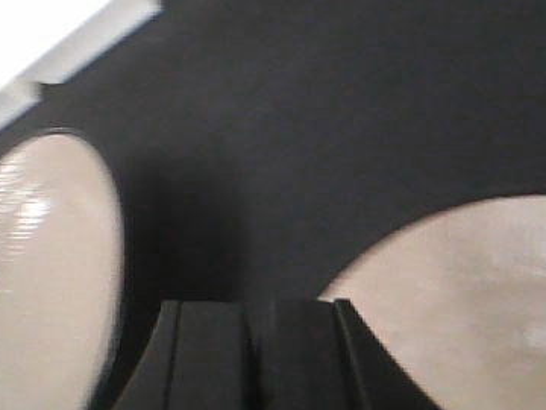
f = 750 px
the spot at column 342, row 404 depth estimate:
9.2 centimeters
the spot at column 31, row 102 depth (from camera):
64.3 centimeters
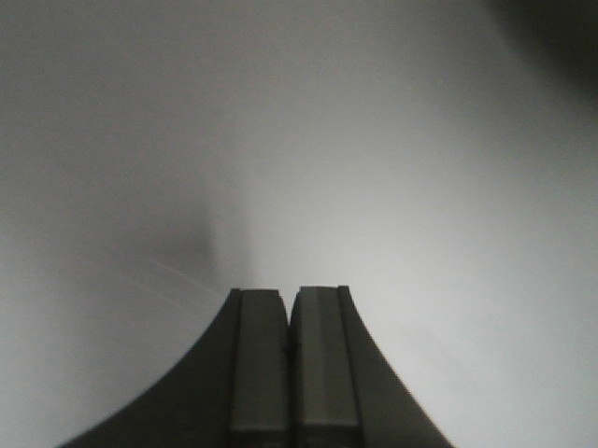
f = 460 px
the spot at column 140, row 309 depth estimate:
17.4 centimeters
the spot at column 270, row 22 depth (from camera):
19.5 centimeters
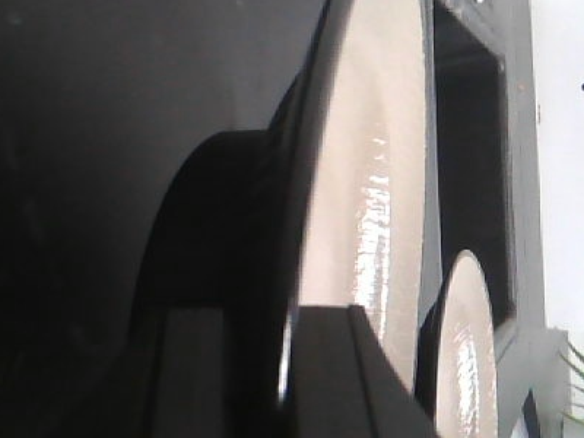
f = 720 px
the spot at column 158, row 335 depth estimate:
10.0 centimeters
the spot at column 523, row 120 depth (from camera):
132.7 centimeters
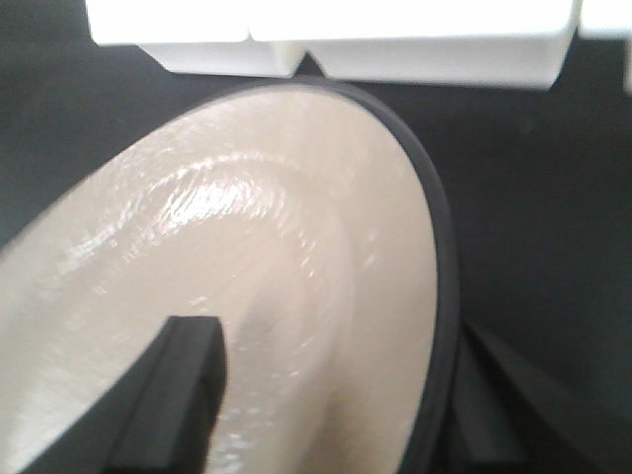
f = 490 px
the spot at column 187, row 69 depth estimate:
37.8 centimeters
the spot at column 95, row 30 depth (from camera):
33.6 centimeters
